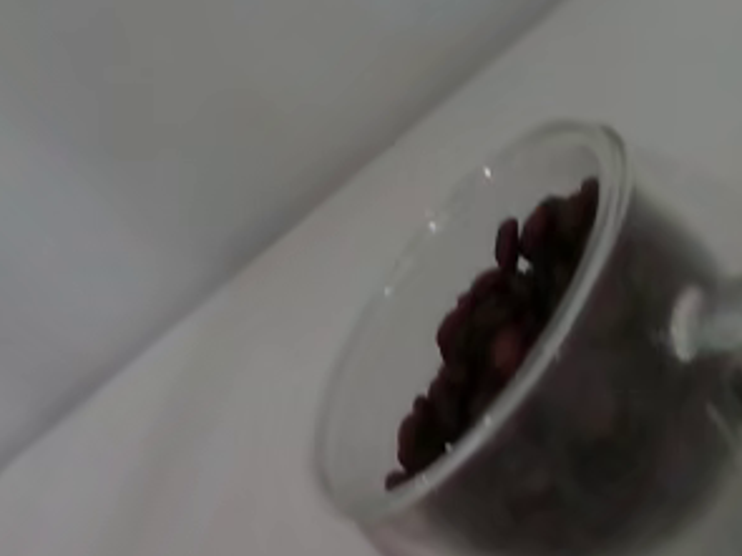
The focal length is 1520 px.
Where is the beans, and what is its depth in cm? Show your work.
Position in the image: (499, 323)
Edge pixels: (395, 486), (574, 188)
Span in pixels = √((574 - 395)² + (486 - 188)²) = 348 px
True span ≈ 6.5 cm
Distance = focal length × true span / span in pixels = 1520 × 6.5 / 348 = 28.4 cm
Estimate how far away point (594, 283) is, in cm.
24.5
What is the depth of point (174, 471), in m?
0.603
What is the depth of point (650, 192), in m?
0.410
